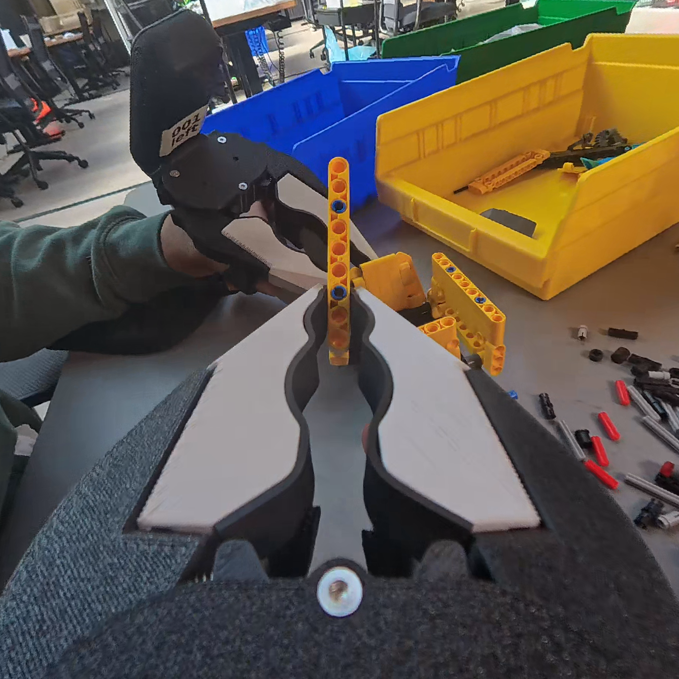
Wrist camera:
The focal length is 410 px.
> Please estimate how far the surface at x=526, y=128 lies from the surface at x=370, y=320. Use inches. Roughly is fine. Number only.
18
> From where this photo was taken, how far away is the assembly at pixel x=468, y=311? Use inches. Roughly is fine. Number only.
9
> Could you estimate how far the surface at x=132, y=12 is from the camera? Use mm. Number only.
3225
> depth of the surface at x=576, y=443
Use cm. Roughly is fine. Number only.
22
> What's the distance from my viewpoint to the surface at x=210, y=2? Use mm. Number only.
2298
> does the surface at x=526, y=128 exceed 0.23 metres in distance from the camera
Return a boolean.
true
